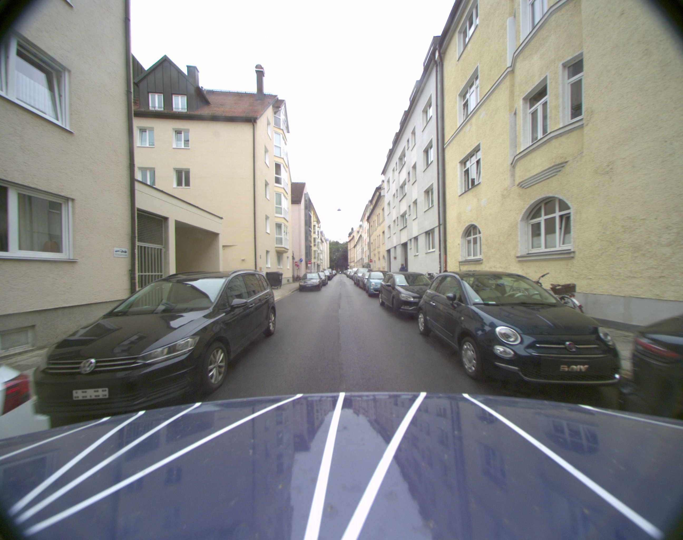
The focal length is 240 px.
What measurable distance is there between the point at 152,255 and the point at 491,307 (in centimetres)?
951

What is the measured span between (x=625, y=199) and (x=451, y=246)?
25.6 feet

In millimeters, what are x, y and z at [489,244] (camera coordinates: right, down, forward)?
(5707, -1097, 9351)

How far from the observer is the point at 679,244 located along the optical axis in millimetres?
4081

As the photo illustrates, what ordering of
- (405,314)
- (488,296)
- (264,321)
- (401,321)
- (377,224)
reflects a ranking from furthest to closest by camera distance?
1. (377,224)
2. (401,321)
3. (405,314)
4. (264,321)
5. (488,296)

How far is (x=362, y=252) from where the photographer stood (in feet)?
211

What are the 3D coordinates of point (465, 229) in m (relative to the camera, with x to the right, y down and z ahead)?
(5.68, -1.98, 11.13)

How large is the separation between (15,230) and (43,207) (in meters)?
0.75

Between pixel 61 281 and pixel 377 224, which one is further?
pixel 377 224

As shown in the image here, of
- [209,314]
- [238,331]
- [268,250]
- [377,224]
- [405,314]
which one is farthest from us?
[377,224]

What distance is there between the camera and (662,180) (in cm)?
429

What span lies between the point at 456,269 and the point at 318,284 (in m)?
10.1

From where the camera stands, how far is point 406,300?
728 centimetres

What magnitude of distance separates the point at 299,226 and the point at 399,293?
30.3m

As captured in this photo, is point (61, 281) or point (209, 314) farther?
point (61, 281)

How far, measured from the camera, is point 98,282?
5697mm

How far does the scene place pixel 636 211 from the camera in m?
4.67

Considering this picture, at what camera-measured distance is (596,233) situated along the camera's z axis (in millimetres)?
5411

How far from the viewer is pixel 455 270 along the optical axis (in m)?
12.1

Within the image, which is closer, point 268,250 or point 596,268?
point 596,268

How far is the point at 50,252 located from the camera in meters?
5.02

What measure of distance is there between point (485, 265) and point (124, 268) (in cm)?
1199

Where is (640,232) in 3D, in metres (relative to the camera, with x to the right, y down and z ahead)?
(5.73, -0.77, 4.62)
